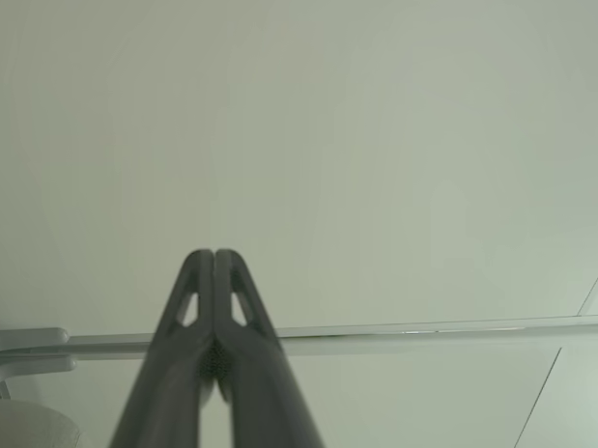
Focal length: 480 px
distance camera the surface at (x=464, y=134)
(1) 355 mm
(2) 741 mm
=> 2
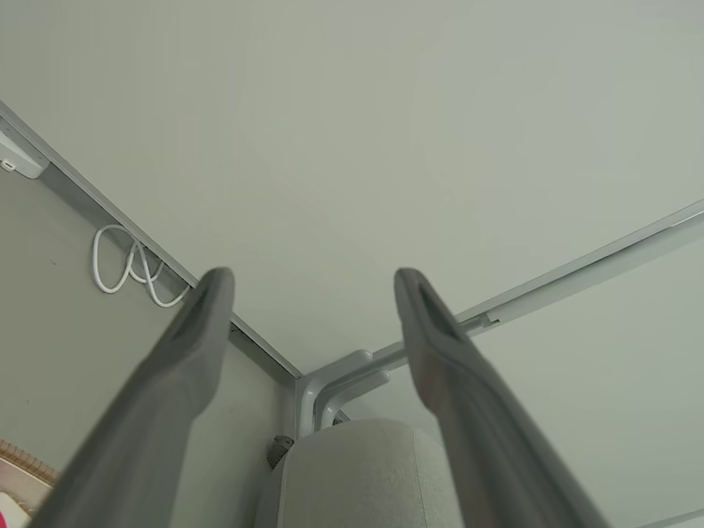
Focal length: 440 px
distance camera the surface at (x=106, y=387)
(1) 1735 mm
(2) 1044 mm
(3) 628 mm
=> 3
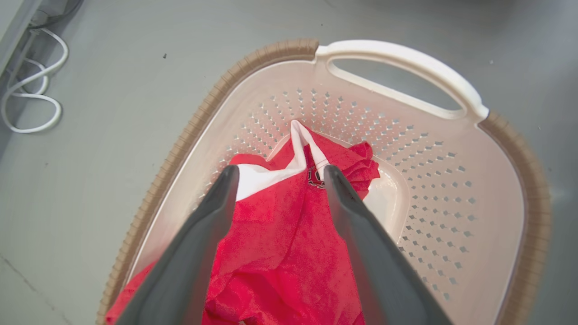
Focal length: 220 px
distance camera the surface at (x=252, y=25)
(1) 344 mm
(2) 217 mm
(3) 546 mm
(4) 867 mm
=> 1
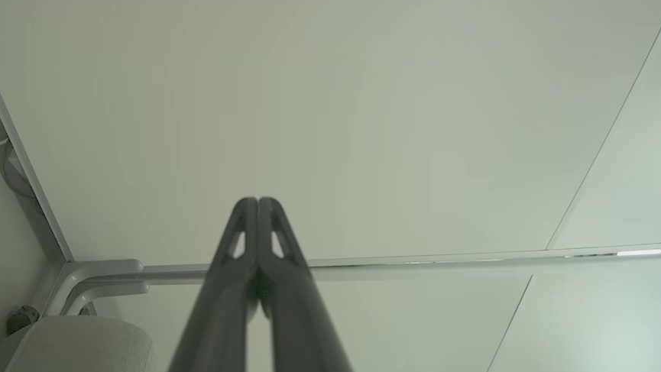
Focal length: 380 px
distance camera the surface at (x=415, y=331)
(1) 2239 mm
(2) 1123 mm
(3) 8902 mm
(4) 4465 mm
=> 2
